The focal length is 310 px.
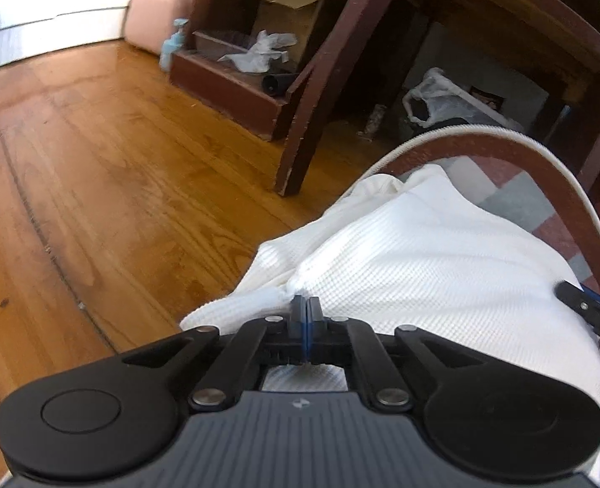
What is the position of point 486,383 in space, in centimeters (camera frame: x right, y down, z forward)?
(4.5, 3.3, 6.0)

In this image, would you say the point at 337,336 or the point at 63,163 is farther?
the point at 63,163

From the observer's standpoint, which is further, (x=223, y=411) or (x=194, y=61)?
(x=194, y=61)

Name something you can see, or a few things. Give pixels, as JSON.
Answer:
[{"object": "white waffle-knit garment", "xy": [421, 259]}, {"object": "patterned rug", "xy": [505, 184]}]

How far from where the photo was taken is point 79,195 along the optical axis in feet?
1.167

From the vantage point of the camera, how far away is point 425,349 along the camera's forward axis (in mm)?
82

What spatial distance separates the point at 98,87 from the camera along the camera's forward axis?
23.81 inches

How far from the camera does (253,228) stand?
449 millimetres

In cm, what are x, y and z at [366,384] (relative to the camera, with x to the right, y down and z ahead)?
(1.6, 3.3, 6.7)

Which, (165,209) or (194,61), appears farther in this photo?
(194,61)

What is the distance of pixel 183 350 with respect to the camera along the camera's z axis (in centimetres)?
8.3

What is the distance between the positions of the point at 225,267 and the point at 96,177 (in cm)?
25.2

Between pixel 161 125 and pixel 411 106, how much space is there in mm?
559

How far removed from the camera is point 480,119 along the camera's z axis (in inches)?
21.17

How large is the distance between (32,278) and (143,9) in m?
0.948

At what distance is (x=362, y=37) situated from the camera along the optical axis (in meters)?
0.386

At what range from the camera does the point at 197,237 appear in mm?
396

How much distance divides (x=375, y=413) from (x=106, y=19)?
1.116 m
